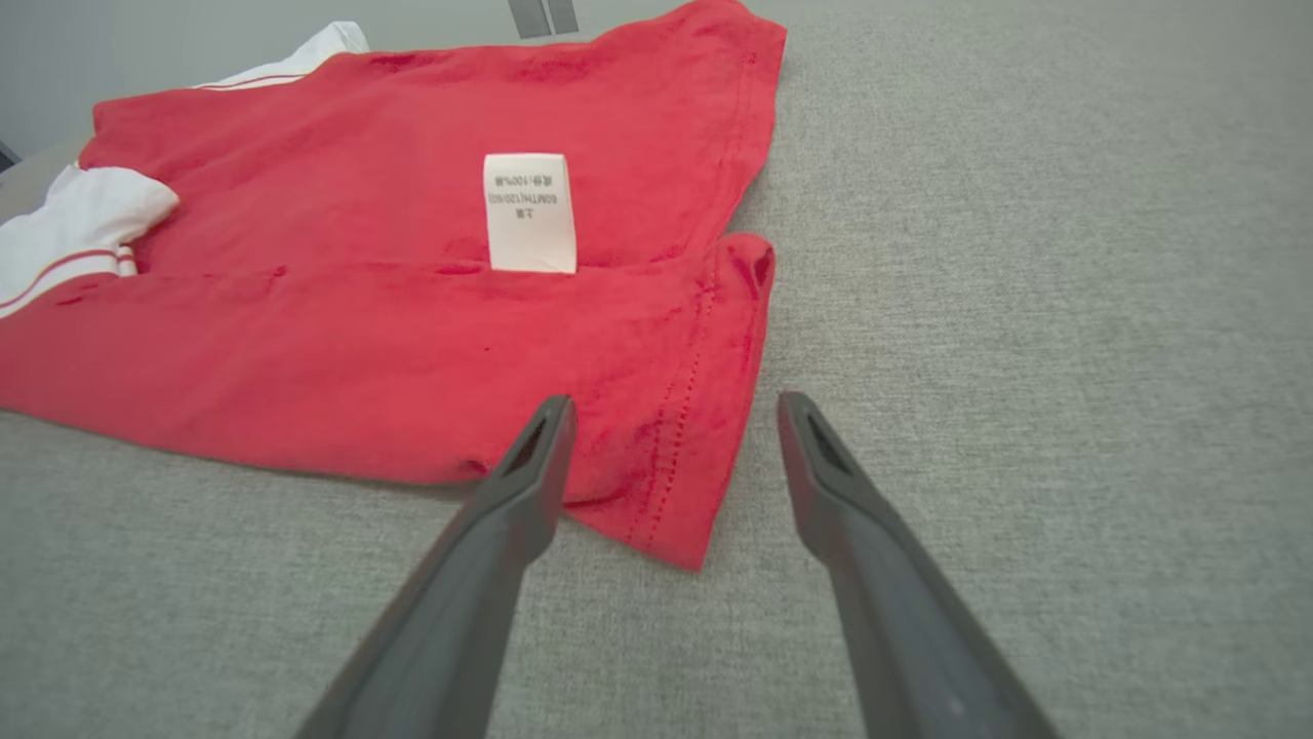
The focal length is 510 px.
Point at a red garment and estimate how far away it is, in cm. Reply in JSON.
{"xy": [316, 342], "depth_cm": 16.0}
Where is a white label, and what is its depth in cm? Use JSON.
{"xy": [526, 178], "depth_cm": 14.0}
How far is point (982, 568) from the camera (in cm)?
11.0
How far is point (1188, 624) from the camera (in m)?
0.098
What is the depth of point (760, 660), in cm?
10.8
